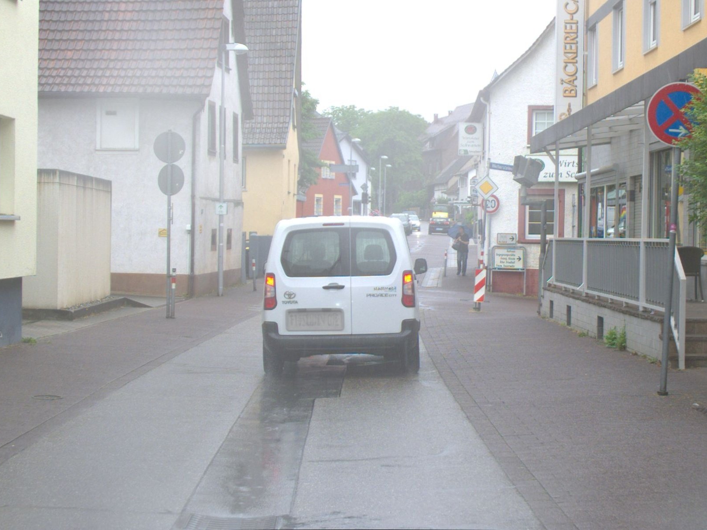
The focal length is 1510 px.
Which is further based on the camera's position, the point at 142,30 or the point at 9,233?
the point at 142,30

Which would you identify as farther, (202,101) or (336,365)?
(202,101)

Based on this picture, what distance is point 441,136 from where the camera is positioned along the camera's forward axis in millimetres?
34851

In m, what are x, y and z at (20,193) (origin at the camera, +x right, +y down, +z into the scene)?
(-4.26, -0.91, 19.39)

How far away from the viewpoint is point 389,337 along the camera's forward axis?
16.4 m

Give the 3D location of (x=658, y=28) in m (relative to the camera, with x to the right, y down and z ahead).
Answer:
(5.36, -4.12, 26.59)

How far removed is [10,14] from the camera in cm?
1854

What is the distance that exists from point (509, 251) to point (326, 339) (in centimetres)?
2932

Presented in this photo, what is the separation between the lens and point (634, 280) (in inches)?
818

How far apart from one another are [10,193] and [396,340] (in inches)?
235

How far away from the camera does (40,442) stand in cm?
1106

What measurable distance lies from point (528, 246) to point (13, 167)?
90.2 ft

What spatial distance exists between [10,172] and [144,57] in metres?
19.8

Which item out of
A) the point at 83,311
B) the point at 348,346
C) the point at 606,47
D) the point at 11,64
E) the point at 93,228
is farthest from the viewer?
the point at 606,47

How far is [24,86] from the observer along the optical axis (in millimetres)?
19123

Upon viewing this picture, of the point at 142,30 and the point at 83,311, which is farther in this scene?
the point at 142,30

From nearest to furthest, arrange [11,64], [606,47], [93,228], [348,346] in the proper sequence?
[348,346] < [11,64] < [93,228] < [606,47]

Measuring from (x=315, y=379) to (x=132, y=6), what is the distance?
83.4 feet

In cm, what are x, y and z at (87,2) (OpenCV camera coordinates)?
(-703, -689, 4002)

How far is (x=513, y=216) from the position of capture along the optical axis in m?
45.4

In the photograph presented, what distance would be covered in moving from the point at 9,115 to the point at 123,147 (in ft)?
64.5

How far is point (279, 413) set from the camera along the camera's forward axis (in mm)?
16309

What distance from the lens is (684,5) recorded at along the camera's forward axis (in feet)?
79.8
